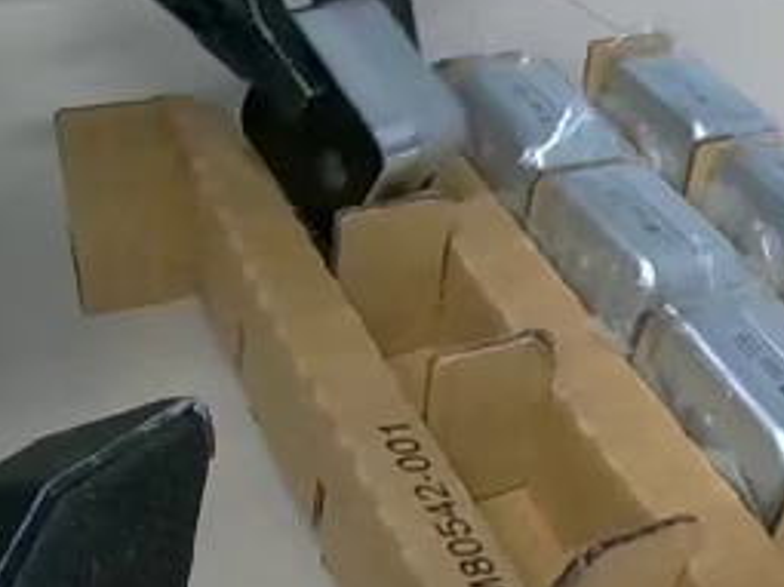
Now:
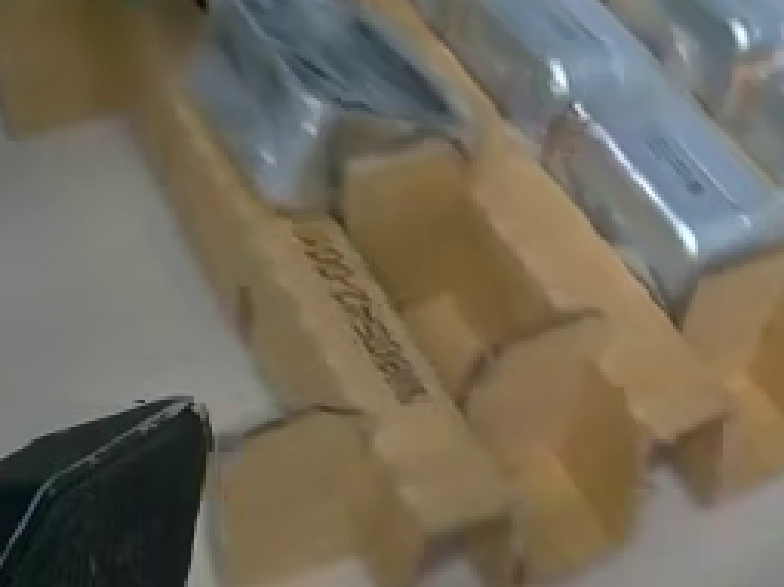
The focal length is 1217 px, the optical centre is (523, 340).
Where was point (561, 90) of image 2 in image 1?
[648, 286]
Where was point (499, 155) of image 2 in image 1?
[586, 351]
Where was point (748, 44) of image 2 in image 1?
out of view
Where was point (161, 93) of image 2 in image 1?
[244, 277]
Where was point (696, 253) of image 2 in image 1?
out of view
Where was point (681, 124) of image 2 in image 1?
[771, 324]
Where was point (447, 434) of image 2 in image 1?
out of view
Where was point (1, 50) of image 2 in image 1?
[86, 229]
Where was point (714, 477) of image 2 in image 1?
out of view
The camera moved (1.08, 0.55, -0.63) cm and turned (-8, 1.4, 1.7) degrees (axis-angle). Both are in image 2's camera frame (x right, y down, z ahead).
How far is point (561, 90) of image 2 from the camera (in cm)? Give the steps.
Same point in image 1: (648, 286)
Lens distortion: small
Without the rotation = (648, 286) rotated by (8, -1.4, -1.7) degrees = (616, 111)
Parallax in x = 616 − 561 = 55 px
Pixels from centre = 616 − 523 = 93 px
Depth = (focal length × move right − pixels from centre × move ahead) ÷ parallax = (1217 × 1.08 − 93 × (-0.63)) ÷ 55 = (1314.36 − (-58.59)) ÷ 55 = 1372.95 ÷ 55 = 25.0 cm
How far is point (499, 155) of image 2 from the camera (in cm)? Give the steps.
Same point in image 1: (586, 351)
Lens distortion: small
Without the rotation = (586, 351) rotated by (8, -1.4, -1.7) degrees = (554, 179)
Parallax in x = 554 − 499 = 55 px
Pixels from centre = 554 − 523 = 31 px
Depth = (focal length × move right − pixels from centre × move ahead) ÷ parallax = (1217 × 1.08 − 31 × (-0.63)) ÷ 55 = (1314.36 − (-19.53)) ÷ 55 = 1333.89 ÷ 55 = 24.3 cm
